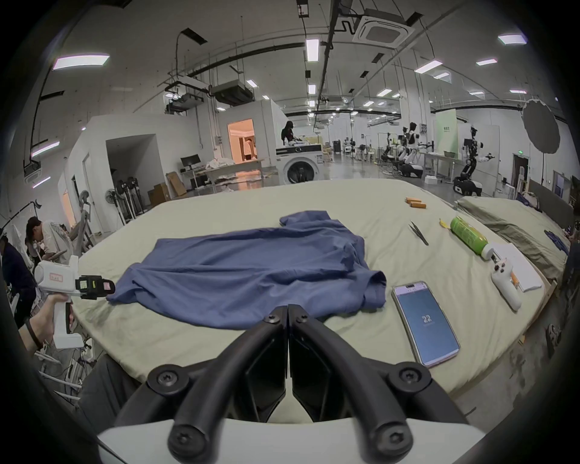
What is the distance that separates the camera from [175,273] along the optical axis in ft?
1.156

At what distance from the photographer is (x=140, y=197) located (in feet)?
12.123

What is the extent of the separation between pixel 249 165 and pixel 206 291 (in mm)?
2071

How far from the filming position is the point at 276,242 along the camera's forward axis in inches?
17.48

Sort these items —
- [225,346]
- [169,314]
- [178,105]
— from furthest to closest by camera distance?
[178,105]
[169,314]
[225,346]

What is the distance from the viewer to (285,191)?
97.2 centimetres

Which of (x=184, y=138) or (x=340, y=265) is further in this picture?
(x=184, y=138)

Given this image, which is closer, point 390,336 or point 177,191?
point 390,336

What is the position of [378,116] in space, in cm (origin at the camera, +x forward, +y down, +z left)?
(606.5, -533.4, -407.7)

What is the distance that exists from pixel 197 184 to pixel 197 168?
621 millimetres

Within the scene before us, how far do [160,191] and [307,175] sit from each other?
500.6 cm

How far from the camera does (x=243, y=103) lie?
18.185 feet

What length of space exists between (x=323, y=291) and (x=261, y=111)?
7.434 meters

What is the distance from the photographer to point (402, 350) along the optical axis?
0.527 feet

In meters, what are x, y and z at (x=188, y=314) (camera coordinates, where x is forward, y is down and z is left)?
(0.253, 0.150, 0.185)

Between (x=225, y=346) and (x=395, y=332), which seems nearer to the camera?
(x=395, y=332)

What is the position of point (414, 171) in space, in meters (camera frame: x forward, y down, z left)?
(3.634, -1.642, -3.323)

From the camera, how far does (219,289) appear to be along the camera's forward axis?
313 millimetres

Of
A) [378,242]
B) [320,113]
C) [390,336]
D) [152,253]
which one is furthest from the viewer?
[320,113]

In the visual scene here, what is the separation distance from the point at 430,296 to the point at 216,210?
86.7 cm

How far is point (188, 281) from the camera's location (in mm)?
333

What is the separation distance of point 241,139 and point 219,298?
7.880 metres

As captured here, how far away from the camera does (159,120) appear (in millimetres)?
3798
